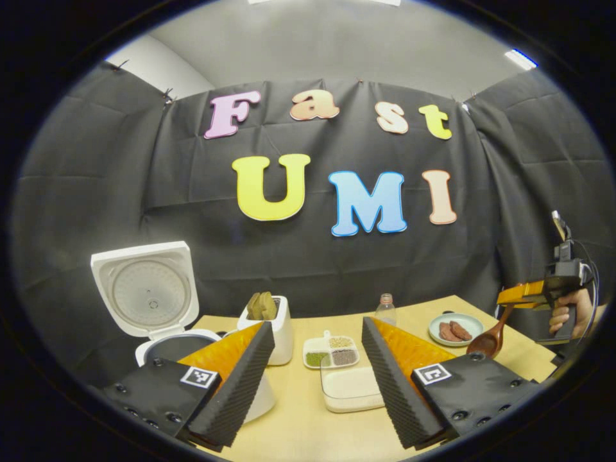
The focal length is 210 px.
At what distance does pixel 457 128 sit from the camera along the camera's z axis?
2.730 feet

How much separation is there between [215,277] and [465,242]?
1.303m

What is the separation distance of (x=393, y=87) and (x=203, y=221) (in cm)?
137.1

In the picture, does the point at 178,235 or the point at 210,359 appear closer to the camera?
the point at 210,359

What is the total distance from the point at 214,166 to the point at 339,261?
79.0 centimetres

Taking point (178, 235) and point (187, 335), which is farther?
point (178, 235)

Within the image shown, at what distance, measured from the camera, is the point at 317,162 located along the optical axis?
905mm

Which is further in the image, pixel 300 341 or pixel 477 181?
pixel 477 181

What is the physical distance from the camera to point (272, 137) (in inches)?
35.58

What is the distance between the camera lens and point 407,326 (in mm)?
645

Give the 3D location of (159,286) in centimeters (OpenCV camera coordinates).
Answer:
(-36.4, 15.0, 38.5)

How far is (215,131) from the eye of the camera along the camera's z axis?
885 millimetres

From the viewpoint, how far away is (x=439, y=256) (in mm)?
887

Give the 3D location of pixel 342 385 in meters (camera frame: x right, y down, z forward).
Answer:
(0.087, 0.458, 0.380)

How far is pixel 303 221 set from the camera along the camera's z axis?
2.981 ft

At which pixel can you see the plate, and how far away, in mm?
[437,330], 549 mm

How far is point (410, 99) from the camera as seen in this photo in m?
0.863

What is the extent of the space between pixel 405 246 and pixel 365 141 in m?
0.614
